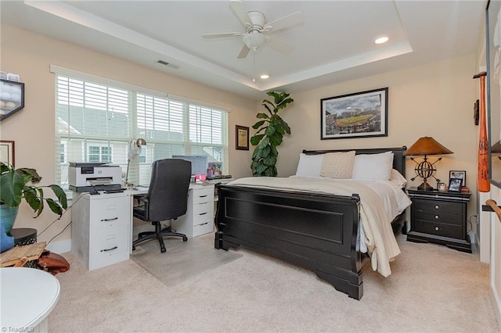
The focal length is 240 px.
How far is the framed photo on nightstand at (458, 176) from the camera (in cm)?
310.7
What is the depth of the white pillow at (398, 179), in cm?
333.2
